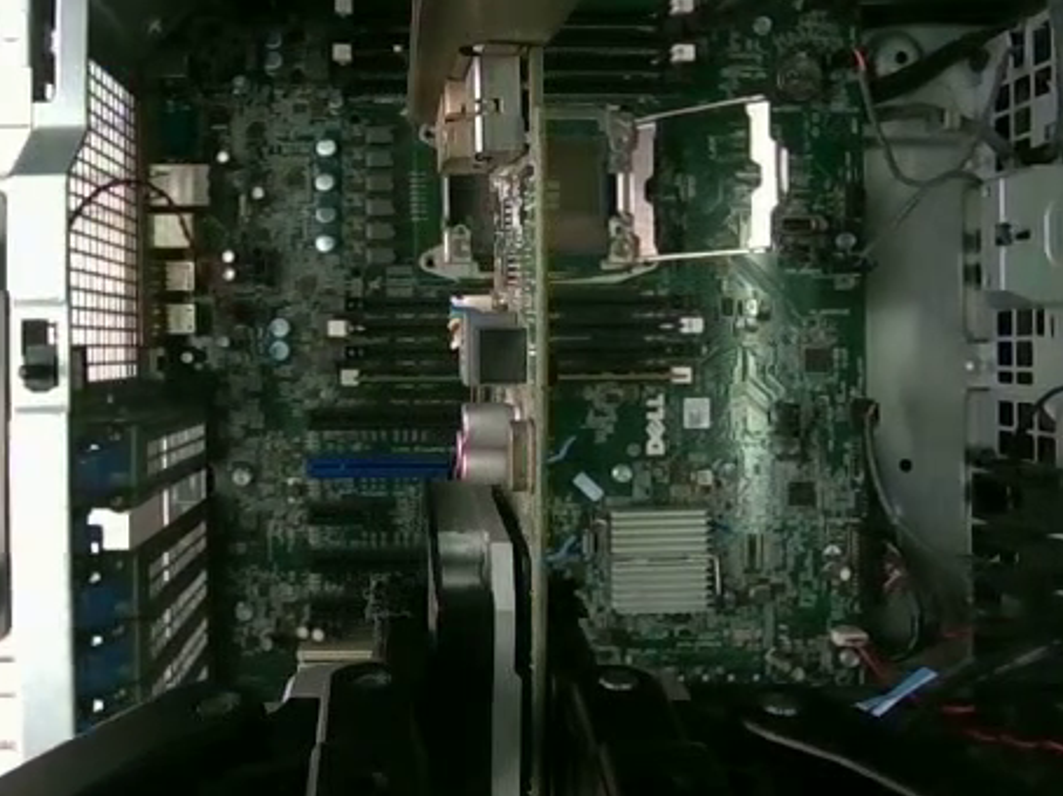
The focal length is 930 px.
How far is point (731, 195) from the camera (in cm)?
40.3
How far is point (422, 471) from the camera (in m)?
0.398
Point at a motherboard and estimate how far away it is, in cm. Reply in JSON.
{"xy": [675, 228], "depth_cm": 40.0}
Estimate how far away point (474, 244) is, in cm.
39.8
